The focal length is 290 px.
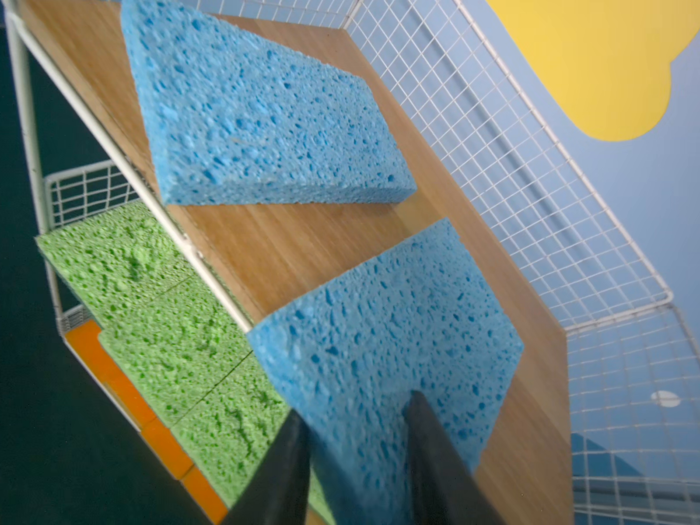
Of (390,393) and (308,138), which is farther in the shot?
(308,138)

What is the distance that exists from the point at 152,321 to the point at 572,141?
1.255ft

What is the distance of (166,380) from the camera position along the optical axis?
0.648 ft

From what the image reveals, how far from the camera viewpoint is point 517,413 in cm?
16.1

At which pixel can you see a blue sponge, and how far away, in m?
(386, 327), 0.099 m

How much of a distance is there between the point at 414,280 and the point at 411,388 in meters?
0.04

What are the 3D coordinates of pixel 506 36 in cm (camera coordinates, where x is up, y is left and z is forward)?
(19.3, -14.3, 25.4)

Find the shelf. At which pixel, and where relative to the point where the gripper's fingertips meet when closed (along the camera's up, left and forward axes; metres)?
(295, 245), offset (0.051, 0.021, 0.019)

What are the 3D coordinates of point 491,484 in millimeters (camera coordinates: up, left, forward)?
(-88, -61, 131)

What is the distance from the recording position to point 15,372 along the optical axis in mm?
344

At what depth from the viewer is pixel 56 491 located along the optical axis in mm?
333

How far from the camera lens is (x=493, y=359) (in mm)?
130

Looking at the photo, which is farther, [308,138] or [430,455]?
[308,138]

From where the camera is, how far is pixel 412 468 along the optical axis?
3.27 inches

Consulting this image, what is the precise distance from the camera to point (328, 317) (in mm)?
87

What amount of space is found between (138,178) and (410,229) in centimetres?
12.7

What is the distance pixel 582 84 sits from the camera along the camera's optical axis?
247 millimetres

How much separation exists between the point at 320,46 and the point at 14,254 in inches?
18.22

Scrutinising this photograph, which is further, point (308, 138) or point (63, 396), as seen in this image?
point (63, 396)
